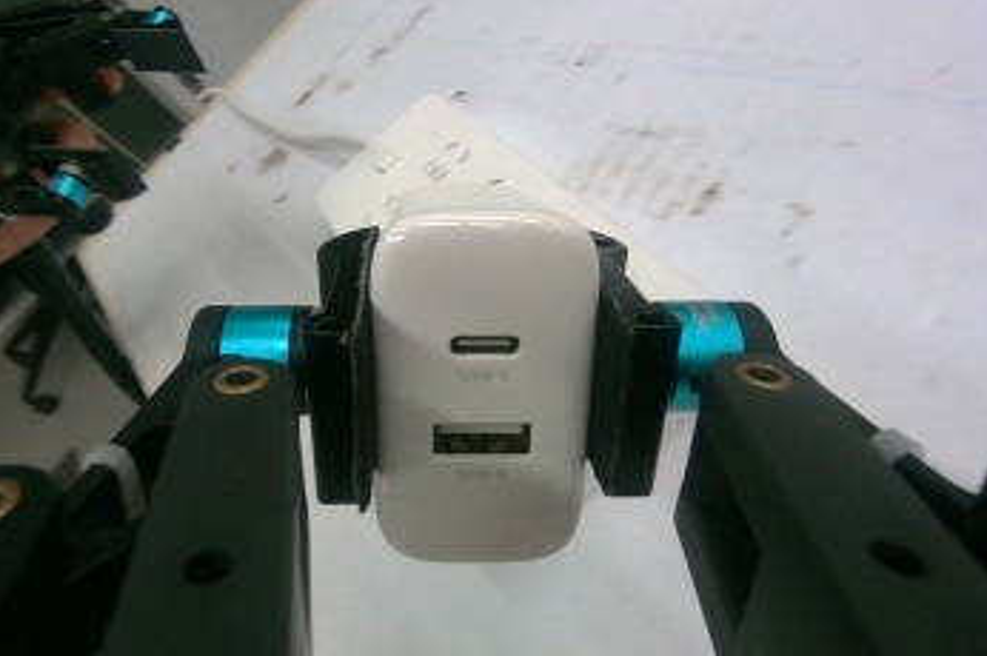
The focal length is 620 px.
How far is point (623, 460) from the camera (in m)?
0.090
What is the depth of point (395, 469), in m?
0.100
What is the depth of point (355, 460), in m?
0.090
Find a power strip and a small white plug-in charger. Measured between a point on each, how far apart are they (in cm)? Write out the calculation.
Power strip: at (435, 149), depth ~ 30.1 cm
Small white plug-in charger: at (480, 272), depth ~ 9.2 cm
Offset across the image ~ 7.3 cm
Depth offset = 30.1 - 9.2 = 20.9 cm
Straight-line distance = sqrt(offset across the image**2 + depth offset**2) = sqrt(7.3**2 + 20.9**2) = 22.1 cm
